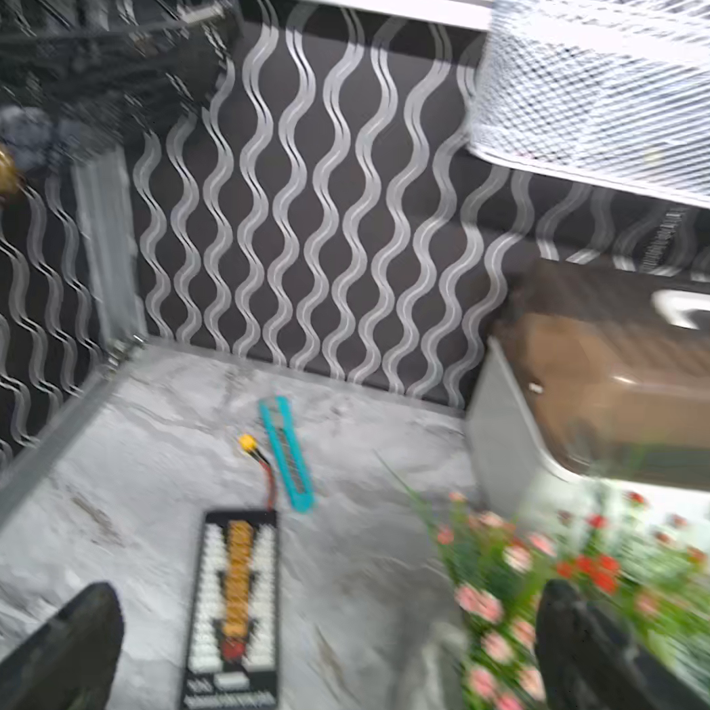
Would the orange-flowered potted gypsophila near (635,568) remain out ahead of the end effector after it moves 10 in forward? no
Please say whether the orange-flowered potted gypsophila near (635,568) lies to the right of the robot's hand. yes
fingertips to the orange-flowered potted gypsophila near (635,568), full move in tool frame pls right: 7.0 in, then down: 5.4 in, then forward: 4.8 in
